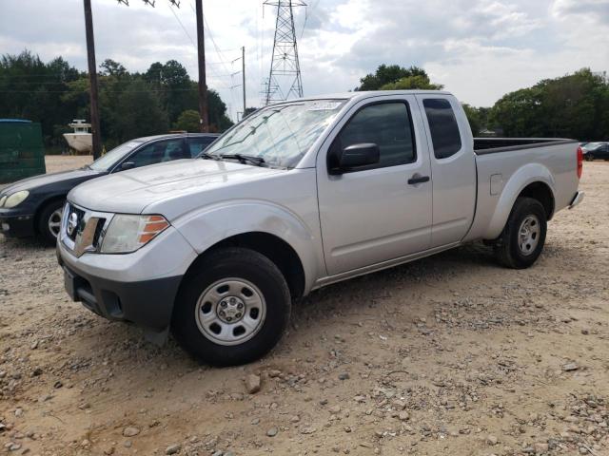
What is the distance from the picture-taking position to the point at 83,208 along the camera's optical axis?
3.41 metres

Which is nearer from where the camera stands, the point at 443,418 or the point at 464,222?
the point at 443,418

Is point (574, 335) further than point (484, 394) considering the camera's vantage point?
Yes

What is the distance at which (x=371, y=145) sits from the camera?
3.64 metres

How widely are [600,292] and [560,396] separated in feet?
7.30

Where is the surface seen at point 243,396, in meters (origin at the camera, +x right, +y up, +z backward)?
(-0.37, -1.03, -3.07)

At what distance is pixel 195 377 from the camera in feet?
10.8

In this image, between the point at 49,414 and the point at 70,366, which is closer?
the point at 49,414

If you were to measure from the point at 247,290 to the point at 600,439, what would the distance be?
6.99ft

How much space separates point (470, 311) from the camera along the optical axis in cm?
430

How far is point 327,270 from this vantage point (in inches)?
151

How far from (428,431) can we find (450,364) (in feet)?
2.59

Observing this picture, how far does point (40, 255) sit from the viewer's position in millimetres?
6723

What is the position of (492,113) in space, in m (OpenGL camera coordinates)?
(25.86, 15.78, -69.62)

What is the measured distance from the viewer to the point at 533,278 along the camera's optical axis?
16.8 ft

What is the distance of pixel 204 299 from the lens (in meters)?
3.17

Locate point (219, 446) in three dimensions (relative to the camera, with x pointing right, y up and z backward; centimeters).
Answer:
(-44, -114, -263)

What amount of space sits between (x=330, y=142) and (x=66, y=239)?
2.03 m

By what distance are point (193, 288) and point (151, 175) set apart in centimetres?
121

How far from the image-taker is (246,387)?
315 centimetres

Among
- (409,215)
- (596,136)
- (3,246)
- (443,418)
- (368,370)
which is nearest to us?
(443,418)

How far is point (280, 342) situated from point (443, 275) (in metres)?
2.22

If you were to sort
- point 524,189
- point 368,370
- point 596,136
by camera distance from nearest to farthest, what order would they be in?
point 368,370, point 524,189, point 596,136
